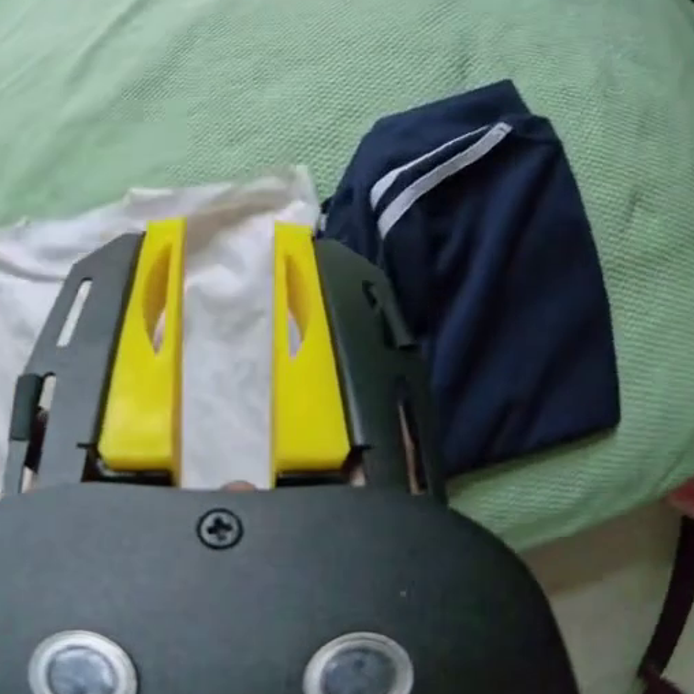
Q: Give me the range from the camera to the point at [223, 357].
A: 31.7 centimeters
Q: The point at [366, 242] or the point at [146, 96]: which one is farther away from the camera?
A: the point at [146, 96]
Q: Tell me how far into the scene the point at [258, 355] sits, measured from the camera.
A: 31.6 centimeters
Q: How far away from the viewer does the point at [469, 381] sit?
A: 29.6 centimeters
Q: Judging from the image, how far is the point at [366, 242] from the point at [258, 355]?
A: 12.8 centimeters
